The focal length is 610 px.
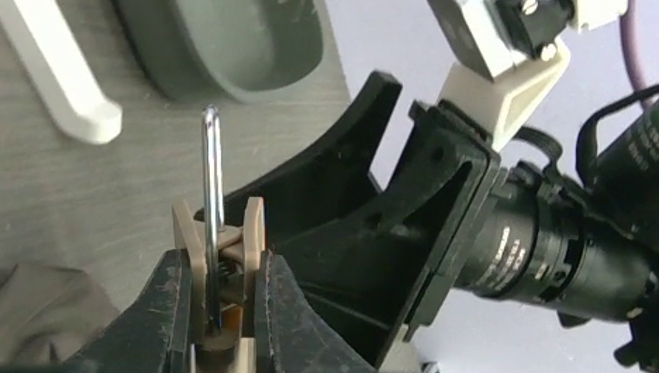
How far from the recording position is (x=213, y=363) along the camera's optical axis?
5.09 inches

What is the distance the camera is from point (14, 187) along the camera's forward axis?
1.003ft

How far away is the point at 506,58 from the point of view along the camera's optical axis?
0.809 feet

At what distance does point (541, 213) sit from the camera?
277 millimetres

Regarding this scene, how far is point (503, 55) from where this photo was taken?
0.807 feet

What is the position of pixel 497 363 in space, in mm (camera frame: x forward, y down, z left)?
(860, 239, -221)

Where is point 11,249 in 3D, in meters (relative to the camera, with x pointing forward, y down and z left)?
(0.295, 0.033, 0.165)

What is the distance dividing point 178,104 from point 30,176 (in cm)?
16.5

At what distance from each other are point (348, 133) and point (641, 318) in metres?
0.160

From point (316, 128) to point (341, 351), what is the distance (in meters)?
0.621

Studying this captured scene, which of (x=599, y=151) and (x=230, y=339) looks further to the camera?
(x=599, y=151)

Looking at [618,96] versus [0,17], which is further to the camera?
[618,96]

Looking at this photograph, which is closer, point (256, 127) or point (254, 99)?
point (254, 99)

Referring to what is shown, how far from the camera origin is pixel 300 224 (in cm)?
30.8

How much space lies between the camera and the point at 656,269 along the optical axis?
29.6 cm

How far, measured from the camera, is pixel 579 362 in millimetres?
824

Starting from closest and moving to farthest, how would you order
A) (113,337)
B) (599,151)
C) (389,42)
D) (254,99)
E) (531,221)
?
(113,337)
(531,221)
(599,151)
(254,99)
(389,42)

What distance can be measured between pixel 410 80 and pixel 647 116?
0.602m

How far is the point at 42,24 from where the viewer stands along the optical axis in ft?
1.067

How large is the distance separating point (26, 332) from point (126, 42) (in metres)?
0.223

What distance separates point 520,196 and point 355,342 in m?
0.096

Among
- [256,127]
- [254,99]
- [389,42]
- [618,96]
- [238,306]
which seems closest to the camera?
[238,306]

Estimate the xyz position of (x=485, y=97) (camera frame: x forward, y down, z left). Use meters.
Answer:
(0.257, -0.035, -0.061)
